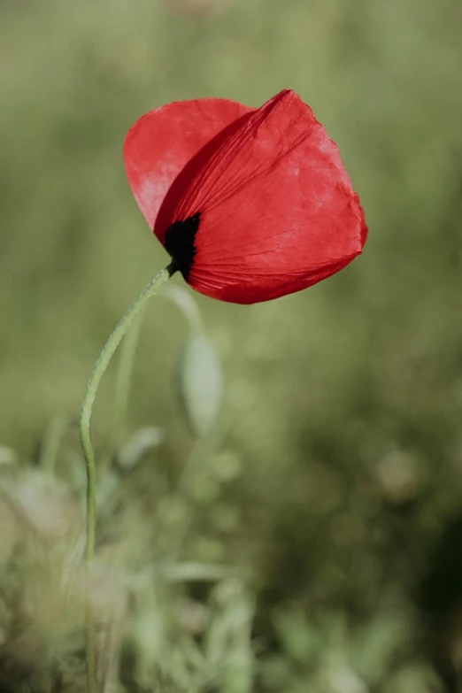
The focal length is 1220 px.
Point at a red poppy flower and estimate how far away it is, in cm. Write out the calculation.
Pixel: (244, 195)
Opposite edges: (129, 131), (354, 257)
Size in the image = √((354 - 129)² + (257 - 131)²) = 258 px
Real size ≈ 4.7 cm
Depth = focal length · real size / size in the image = 1220 · 4.7 / 258 = 22.2 cm
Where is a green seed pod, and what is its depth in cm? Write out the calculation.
Pixel: (199, 383)
Opposite edges: (196, 333), (202, 435)
Size in the image = √((202 - 196)² + (435 - 333)²) = 102 px
Real size ≈ 2.5 cm
Depth = focal length · real size / size in the image = 1220 · 2.5 / 102 = 29.9 cm
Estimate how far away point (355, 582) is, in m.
0.377
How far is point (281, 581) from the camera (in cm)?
38.4
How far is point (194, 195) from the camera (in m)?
0.230
